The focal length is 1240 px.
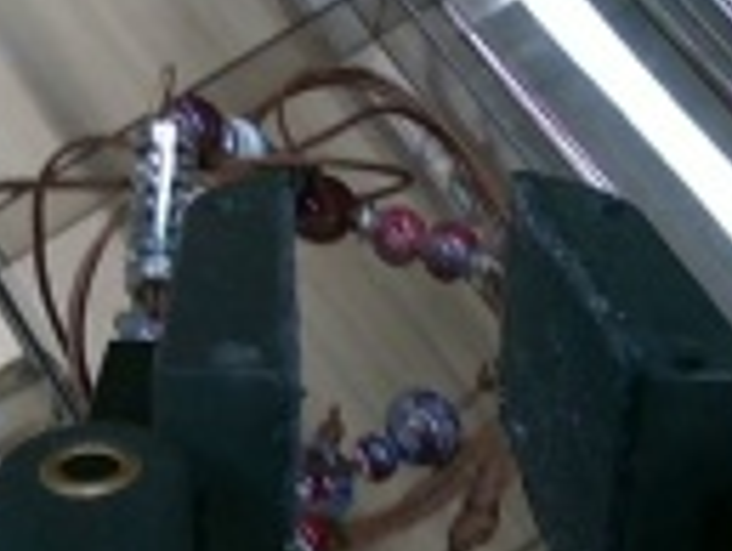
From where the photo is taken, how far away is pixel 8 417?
14.4 centimetres

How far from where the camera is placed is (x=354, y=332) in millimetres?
242

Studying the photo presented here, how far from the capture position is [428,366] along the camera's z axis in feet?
0.790

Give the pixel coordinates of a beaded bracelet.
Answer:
(343, 343)

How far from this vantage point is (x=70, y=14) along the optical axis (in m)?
0.261
